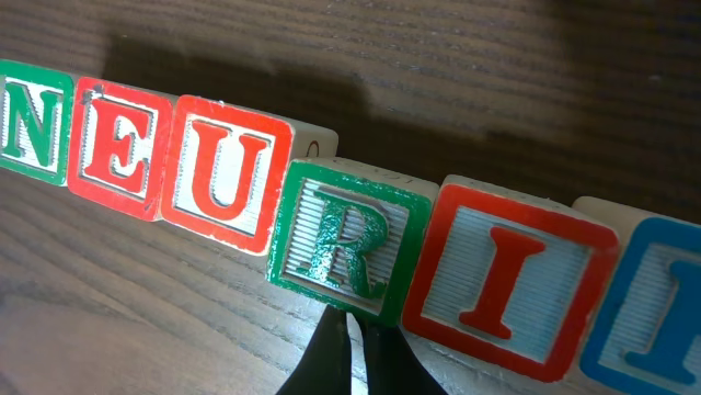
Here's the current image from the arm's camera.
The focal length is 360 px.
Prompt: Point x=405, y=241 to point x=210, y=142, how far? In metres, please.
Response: approx 0.048 m

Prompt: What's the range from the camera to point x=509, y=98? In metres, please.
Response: 0.088 m from the camera.

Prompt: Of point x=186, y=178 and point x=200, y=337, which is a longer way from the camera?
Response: Point x=200, y=337, it's more distant.

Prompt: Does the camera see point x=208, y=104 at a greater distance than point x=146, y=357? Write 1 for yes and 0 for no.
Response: 0

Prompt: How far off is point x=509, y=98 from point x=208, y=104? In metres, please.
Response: I get 0.072 m.

